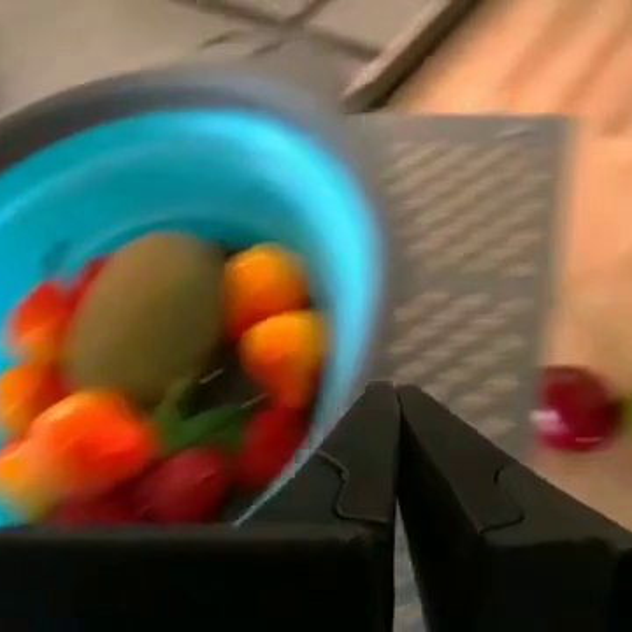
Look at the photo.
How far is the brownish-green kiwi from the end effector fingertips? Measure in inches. about 4.5 in
